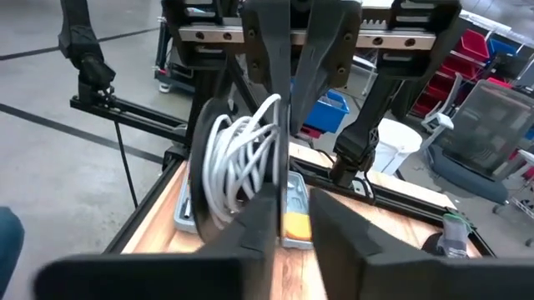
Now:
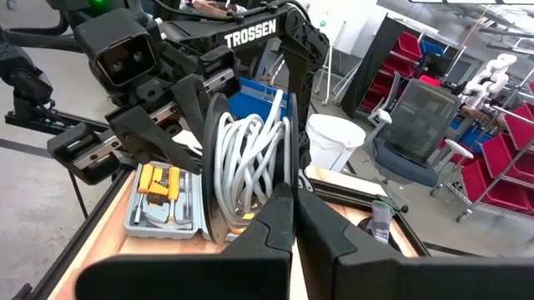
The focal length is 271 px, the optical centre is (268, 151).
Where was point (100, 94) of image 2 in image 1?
[153, 89]
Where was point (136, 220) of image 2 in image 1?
[186, 213]
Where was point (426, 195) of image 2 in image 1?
[488, 212]
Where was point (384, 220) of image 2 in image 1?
[459, 238]
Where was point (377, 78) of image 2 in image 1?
[433, 81]
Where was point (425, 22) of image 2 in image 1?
[494, 18]
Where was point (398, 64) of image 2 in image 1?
[459, 65]
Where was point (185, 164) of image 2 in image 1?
moved
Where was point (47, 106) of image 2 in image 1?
[108, 91]
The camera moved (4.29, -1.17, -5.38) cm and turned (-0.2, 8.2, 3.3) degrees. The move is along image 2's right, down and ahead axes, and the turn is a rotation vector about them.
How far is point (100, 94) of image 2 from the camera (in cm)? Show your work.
Match in image 1: (153, 89)
Lens distortion: small
Corrected for the turn = (153, 89) rotated by (0.2, -8.2, -3.3) degrees = (100, 92)
Shift in y = 92 - 94 = -2 px, too small to triangulate
Depth by eye ≈ 231.9 cm
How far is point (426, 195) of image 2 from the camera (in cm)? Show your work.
Match in image 1: (488, 212)
Lens distortion: small
Corrected for the turn = (488, 212) rotated by (0.2, -8.2, -3.3) degrees = (433, 195)
Shift in x = 433 - 426 = 7 px, too small to triangulate
Depth by eye ≈ 291.0 cm
